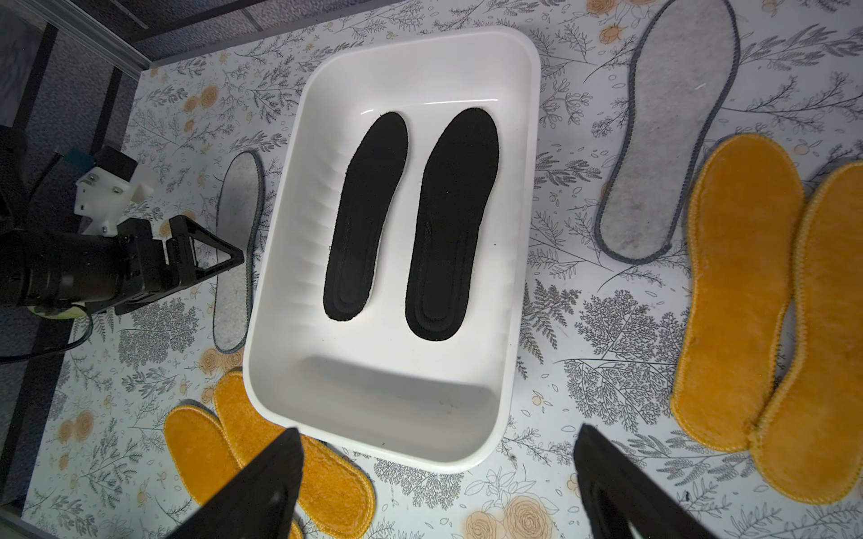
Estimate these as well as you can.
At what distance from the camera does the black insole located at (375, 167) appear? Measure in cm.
It's about 34.8 centimetres away.
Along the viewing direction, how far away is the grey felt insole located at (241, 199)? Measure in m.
Estimated at 0.418 metres.
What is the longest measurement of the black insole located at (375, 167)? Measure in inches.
9.2 inches end to end.
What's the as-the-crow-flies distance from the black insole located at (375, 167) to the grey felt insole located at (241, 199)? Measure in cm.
Around 21.3 centimetres.
